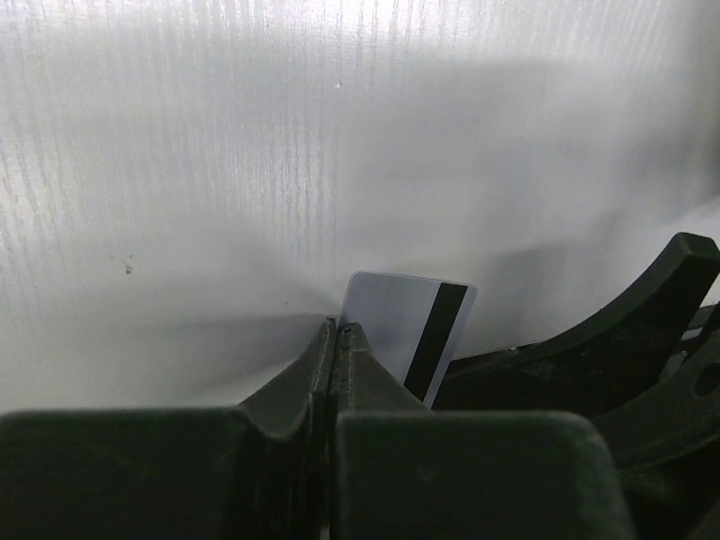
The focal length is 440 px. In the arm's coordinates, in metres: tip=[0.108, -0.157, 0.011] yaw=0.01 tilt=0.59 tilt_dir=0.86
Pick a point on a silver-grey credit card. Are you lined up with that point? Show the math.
Silver-grey credit card: pixel (411, 317)
Spot straight below the gripper: (342, 328)
Offset right in the picture ≈ 0.027 m
Offset up in the picture ≈ -0.002 m
Picture right, in the arm's axes = (cos(yaw), sin(yaw)) = (cos(0.01), sin(0.01)) = (1.000, 0.010)
Picture up, in the arm's axes = (-sin(yaw), cos(yaw)) = (-0.010, 1.000)
Move = offset right × picture right + offset up × picture up = 0.027 × (1.000, 0.010) + (-0.002) × (-0.010, 1.000) = (0.027, -0.002) m
New position = tip + move = (0.108, -0.157) + (0.027, -0.002) = (0.135, -0.159) m
Distance to move = √(0.027² + (-0.002)²) = 0.027 m
Lined up (within 0.02 m)? 0.027 ≥ 0.02, so no
